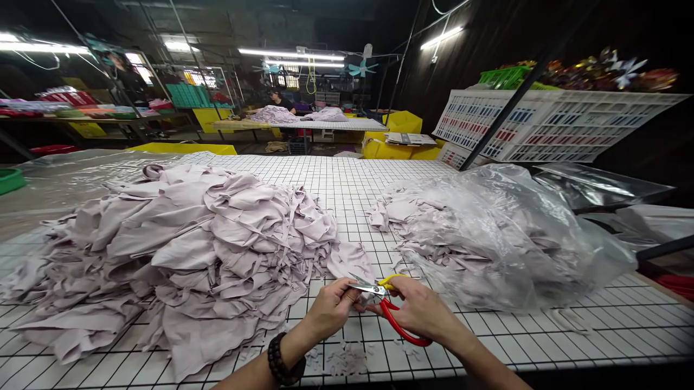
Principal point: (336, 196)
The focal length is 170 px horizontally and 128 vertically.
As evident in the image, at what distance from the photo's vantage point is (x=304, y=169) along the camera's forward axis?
1.039 m

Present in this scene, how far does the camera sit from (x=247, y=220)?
1.236ft

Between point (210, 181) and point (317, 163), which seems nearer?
point (210, 181)

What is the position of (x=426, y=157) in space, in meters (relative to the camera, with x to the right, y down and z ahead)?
(0.950, -0.541, 1.790)

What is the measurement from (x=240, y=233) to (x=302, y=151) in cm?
258.3

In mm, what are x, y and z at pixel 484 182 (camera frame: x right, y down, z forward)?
(515, -64, 590)

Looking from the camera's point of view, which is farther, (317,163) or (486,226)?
(317,163)

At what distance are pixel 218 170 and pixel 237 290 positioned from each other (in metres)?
0.451

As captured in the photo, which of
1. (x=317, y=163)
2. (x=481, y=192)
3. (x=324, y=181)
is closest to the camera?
(x=481, y=192)

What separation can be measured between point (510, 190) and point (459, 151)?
969 mm

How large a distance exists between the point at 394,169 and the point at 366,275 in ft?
2.971

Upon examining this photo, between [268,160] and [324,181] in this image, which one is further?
[268,160]

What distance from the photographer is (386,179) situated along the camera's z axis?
95.8 cm

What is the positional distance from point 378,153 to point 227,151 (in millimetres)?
1457

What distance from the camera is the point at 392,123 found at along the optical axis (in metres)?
2.308

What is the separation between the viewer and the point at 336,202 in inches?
29.57

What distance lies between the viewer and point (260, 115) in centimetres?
247.4

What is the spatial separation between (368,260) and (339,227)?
0.177m

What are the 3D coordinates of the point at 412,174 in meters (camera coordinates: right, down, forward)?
(0.478, -0.184, 1.072)

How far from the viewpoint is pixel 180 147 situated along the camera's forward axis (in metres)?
1.421

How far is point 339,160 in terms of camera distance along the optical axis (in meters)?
1.202

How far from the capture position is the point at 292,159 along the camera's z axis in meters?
1.169

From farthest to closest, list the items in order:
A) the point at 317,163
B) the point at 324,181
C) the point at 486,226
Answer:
the point at 317,163
the point at 324,181
the point at 486,226
